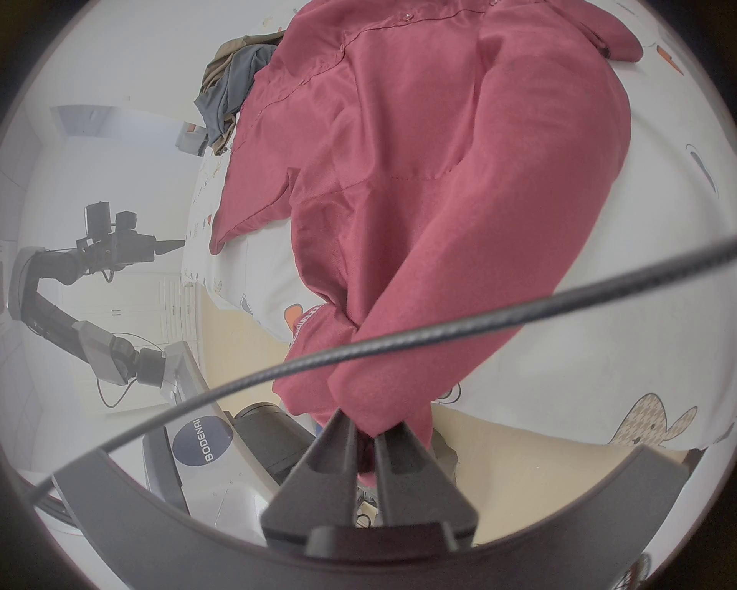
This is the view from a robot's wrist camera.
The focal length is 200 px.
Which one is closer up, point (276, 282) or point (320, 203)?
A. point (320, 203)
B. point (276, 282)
A
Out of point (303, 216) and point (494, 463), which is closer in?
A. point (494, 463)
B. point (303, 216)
B
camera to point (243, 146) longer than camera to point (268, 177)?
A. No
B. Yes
B
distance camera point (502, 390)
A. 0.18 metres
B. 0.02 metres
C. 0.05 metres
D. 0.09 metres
D
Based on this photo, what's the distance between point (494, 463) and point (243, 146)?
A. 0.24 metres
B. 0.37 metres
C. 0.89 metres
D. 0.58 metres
C
